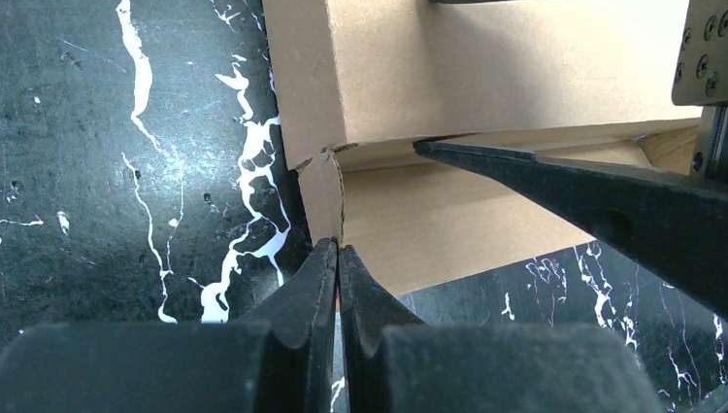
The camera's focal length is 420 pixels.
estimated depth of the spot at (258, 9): 0.183 m.
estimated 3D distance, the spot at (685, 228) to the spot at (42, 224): 0.183 m.
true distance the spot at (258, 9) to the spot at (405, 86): 0.087 m.
